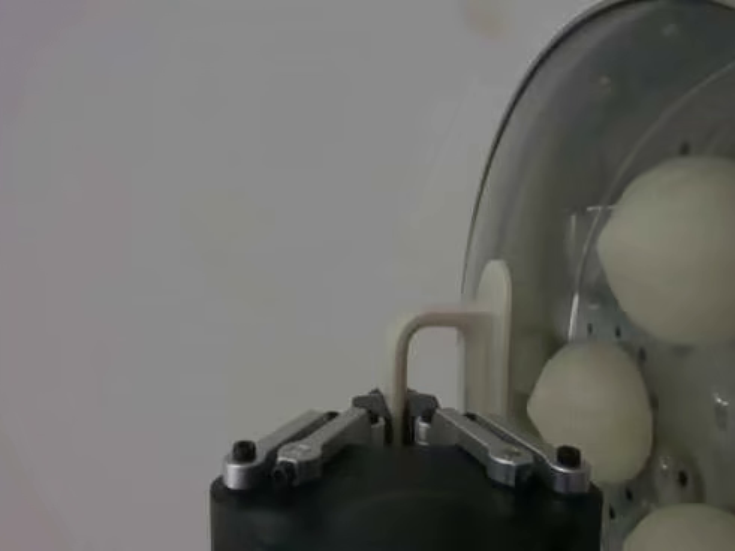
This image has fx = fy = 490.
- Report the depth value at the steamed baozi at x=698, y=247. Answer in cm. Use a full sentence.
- Measured from the camera, the steamed baozi at x=698, y=247 is 18.2cm away.
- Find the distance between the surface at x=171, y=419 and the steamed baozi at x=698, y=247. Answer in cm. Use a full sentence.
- The vector from the surface at x=171, y=419 to the steamed baozi at x=698, y=247 has a length of 47.3cm.
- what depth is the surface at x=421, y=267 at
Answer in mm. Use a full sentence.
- From the viewpoint of this photo, the surface at x=421, y=267 is 513mm away.
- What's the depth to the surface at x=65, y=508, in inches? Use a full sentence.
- Seen from the camera, the surface at x=65, y=508 lies at a depth of 19.1in.
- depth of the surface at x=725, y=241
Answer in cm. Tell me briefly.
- Measured from the camera, the surface at x=725, y=241 is 17.7cm away.
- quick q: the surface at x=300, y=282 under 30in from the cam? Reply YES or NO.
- YES
